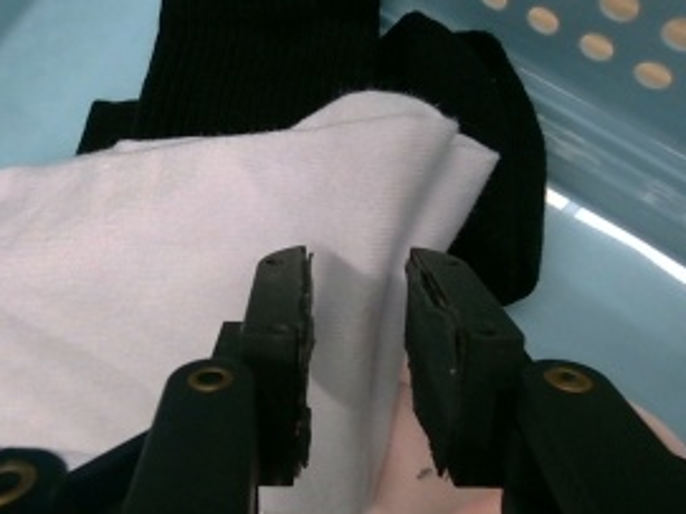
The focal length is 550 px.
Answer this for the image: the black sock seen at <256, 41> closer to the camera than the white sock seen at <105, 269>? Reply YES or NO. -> NO
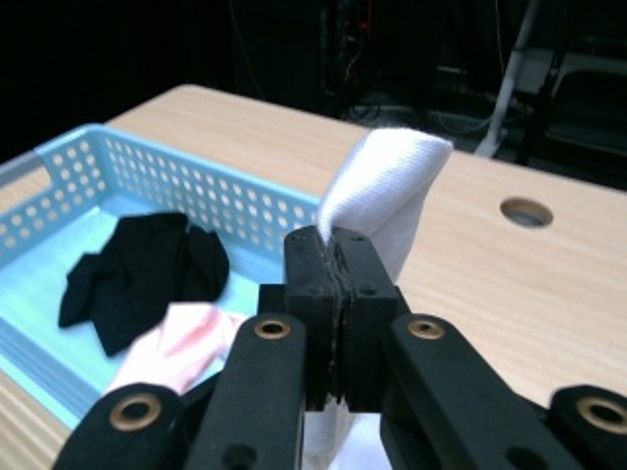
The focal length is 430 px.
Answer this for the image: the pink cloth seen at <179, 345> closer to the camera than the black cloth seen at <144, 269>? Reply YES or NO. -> YES
